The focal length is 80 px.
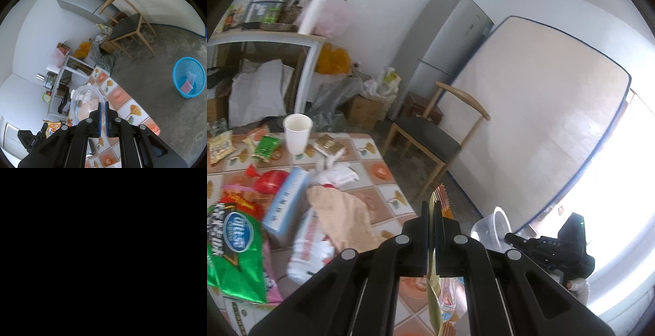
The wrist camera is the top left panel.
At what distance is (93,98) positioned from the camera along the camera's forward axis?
0.146 meters

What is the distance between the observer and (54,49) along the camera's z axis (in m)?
0.794

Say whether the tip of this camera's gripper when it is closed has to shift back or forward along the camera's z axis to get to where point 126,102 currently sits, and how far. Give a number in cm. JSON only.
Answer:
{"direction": "forward", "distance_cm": 14.1}

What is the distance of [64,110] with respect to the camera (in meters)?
1.482

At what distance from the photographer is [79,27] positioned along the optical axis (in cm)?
157.5

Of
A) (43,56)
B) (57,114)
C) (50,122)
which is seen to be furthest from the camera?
(43,56)

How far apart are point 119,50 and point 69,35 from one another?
1385 millimetres

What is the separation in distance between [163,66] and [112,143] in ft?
2.475

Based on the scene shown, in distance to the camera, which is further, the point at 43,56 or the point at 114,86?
the point at 43,56

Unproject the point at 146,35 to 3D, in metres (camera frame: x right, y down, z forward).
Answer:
(0.636, -0.722, 0.842)

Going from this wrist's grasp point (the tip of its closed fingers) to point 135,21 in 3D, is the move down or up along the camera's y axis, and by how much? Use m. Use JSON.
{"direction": "up", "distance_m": 0.605}

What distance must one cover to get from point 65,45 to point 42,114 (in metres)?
1.938

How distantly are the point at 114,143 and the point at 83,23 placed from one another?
227.3cm

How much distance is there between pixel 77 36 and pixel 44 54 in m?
1.057

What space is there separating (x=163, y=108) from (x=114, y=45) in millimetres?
1314

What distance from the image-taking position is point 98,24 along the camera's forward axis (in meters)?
1.397

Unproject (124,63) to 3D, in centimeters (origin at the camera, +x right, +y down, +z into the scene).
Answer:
(31.3, -30.4, 106.9)

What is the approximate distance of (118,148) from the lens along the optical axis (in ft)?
0.656

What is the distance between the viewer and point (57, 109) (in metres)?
1.512

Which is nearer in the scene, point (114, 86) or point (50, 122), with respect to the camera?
point (50, 122)

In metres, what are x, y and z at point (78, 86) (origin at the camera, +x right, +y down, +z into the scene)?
(-0.505, 0.028, 1.600)

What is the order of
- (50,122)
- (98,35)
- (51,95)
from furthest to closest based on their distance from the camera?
1. (98,35)
2. (51,95)
3. (50,122)

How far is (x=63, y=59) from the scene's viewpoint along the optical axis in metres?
0.879

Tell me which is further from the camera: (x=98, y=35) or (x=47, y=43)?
(x=47, y=43)

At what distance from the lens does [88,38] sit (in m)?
1.815

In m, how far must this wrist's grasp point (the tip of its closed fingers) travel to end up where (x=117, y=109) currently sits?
0.171

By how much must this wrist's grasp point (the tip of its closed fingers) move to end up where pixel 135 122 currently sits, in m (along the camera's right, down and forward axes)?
(0.099, 0.077, 0.081)
